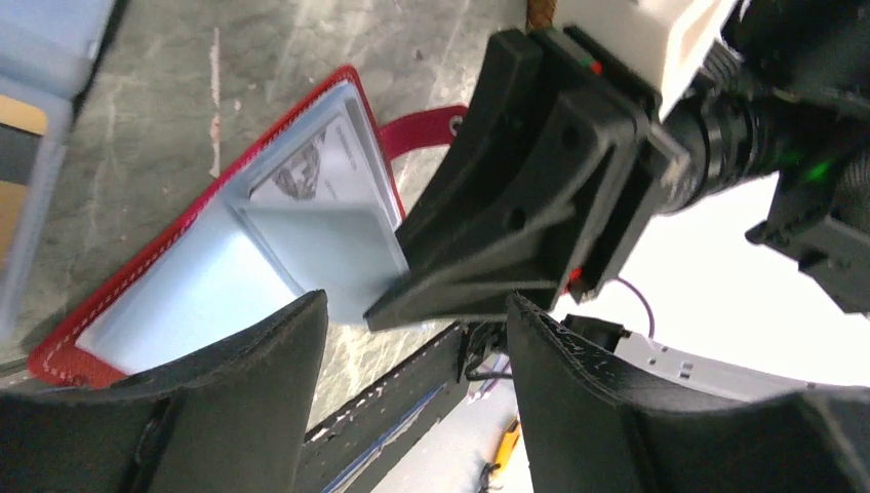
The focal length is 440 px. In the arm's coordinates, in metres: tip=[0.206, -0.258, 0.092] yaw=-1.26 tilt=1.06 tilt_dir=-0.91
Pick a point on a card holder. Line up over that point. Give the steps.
Card holder: at (206, 281)
Where the gripper would land: (299, 253)
Error right in the picture ≈ -0.026 m
Error up in the picture ≈ -0.008 m
Picture right, in the arm's axes = (cos(yaw), sin(yaw)) = (cos(-1.26), sin(-1.26)) = (0.306, -0.952)
Picture up, in the arm's axes = (-sin(yaw), cos(yaw)) = (0.952, 0.306)
Move = error right · picture right + error up · picture up = -0.026 · (0.306, -0.952) + (-0.008) · (0.952, 0.306) = (-0.016, 0.022) m
Target = tip + move = (0.206, -0.258) + (-0.016, 0.022) = (0.190, -0.236) m
Length of the move = √((-0.016)² + 0.022²) = 0.027 m
Lined up before moving (within 0.02 m)? 0.027 ≥ 0.02, so no
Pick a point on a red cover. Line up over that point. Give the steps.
Red cover: at (62, 365)
Where the gripper would land: (299, 253)
Error right in the picture ≈ -0.075 m
Error up in the picture ≈ -0.010 m
Picture right, in the arm's axes = (cos(yaw), sin(yaw)) = (cos(-1.26), sin(-1.26)) = (0.306, -0.952)
Picture up, in the arm's axes = (-sin(yaw), cos(yaw)) = (0.952, 0.306)
Move = error right · picture right + error up · picture up = -0.075 · (0.306, -0.952) + (-0.010) · (0.952, 0.306) = (-0.032, 0.068) m
Target = tip + move = (0.206, -0.258) + (-0.032, 0.068) = (0.174, -0.190) m
Length of the move = √((-0.032)² + 0.068²) = 0.075 m
Lined up before moving (within 0.02 m)? 0.075 ≥ 0.02, so no
